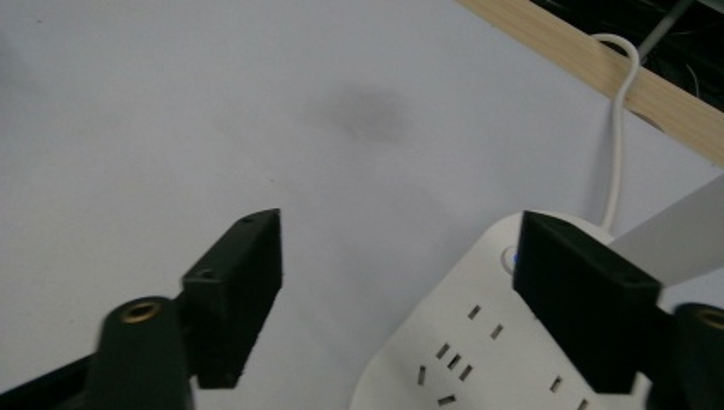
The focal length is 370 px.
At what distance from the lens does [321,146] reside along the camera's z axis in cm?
25.0

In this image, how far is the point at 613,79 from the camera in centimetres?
30.3

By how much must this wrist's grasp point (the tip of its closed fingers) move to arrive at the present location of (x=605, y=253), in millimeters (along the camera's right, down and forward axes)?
(43, 4, -34)

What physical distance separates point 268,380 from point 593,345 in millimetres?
151

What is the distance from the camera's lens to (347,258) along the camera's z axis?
212mm

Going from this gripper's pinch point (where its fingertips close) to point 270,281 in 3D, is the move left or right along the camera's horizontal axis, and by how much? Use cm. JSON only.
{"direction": "left", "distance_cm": 3.0}

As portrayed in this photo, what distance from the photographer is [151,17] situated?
1.007 feet

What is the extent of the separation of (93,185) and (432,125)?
224mm

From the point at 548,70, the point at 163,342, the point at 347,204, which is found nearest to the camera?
the point at 163,342

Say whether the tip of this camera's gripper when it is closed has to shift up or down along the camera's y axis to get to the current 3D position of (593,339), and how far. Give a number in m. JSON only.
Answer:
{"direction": "down", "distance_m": 0.021}

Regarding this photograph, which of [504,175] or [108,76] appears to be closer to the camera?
[504,175]

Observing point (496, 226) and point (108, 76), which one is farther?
point (108, 76)

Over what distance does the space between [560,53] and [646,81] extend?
2.82 inches

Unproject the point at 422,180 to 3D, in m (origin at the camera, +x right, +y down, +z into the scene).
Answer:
(0.040, -0.016, 0.241)

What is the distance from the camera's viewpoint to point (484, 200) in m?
0.236

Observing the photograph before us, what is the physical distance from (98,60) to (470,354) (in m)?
0.325

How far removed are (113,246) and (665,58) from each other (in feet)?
5.293

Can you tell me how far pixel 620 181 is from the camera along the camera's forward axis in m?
0.247

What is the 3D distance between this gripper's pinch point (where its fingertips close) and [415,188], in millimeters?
129

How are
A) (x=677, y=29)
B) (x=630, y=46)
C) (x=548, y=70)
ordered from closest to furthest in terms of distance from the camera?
(x=548, y=70), (x=630, y=46), (x=677, y=29)

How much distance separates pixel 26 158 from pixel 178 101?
98 mm

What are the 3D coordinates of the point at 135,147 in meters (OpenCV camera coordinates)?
(-0.148, -0.037, 0.243)

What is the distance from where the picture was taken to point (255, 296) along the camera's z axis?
7.7 centimetres

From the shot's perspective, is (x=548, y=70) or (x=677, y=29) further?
(x=677, y=29)

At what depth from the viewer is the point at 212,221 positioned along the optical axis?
0.220m

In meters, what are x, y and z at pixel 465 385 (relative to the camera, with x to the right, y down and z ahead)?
(0.044, 0.076, 0.155)

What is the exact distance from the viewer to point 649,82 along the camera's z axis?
304mm
